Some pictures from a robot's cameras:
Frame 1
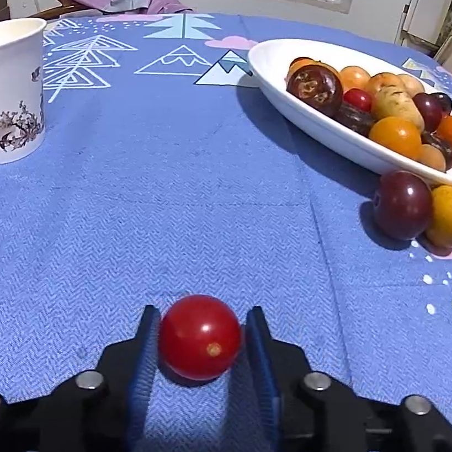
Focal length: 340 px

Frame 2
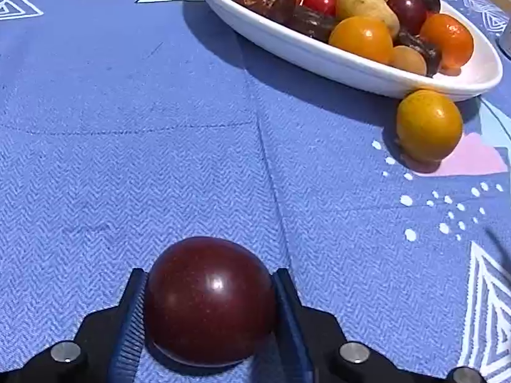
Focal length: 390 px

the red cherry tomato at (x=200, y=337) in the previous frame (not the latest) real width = 0.028 m
